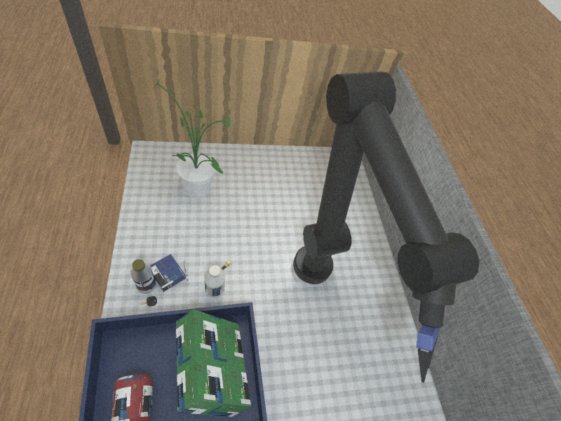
Question: Is the surface at (205, 175) or the bottle at pixel (143, 276) the nearer one?
Answer: bottle at pixel (143, 276)

Question: Can you measure the surface at (386, 165) to the bottle at pixel (143, 276)? (in m) Digits only.
Answer: 0.666

Question: how far past the surface at (336, 131) is the box at pixel (167, 272), depth-wise
(in m) Digits only.
Answer: 0.259

Question: Which is farther from the spot the photo was taken from, the surface at (386, 165) or the surface at (313, 225)?
Answer: surface at (313, 225)

Question: Now find how far the surface at (337, 76) is from the box at pixel (167, 272). (in m) Digits only.
Answer: 0.702

Question: Distance from the surface at (106, 342) to the surface at (205, 175)? (in m) Digits only.
Answer: 0.545

Question: Find the distance between the surface at (106, 342) and the camera. (in m) Digits only.
Answer: 0.899

